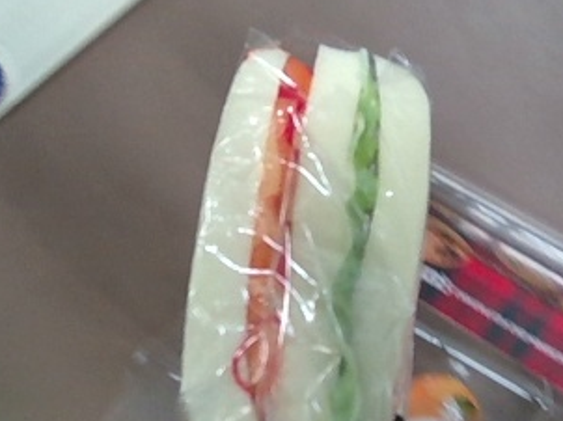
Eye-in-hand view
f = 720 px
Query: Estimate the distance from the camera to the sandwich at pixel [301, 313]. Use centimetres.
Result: 13.9 cm
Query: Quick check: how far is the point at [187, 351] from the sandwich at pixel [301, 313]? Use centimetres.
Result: 2.2 cm
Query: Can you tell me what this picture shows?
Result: A plastic-wrapped white-bread sandwich with red-orange and green fillings stands in front of a clear package with a red and black checked label on a brownish surface.
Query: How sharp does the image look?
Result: Somewhat blurry and grainy
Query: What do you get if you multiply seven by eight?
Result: Fifty-six
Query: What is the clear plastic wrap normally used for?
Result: It is used to keep food fresh and clean.
